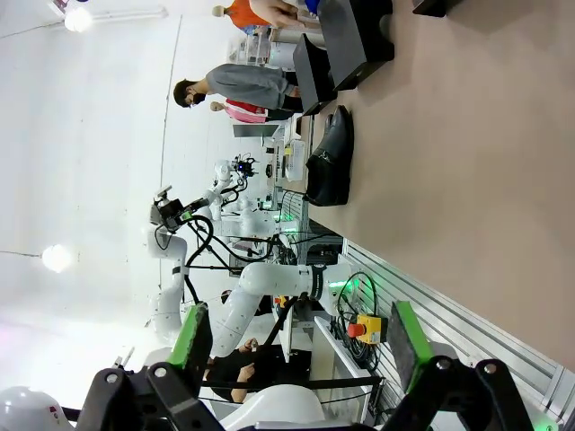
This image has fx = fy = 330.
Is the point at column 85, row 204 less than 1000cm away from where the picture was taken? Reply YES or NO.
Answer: YES.
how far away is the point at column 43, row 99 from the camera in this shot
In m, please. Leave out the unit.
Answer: 4.252
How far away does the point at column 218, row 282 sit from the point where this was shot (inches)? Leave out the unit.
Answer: 190.8
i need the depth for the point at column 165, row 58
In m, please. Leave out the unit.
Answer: 4.984
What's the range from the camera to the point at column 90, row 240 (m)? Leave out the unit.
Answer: 4.620
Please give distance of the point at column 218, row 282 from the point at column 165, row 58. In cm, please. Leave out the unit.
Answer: 398.2
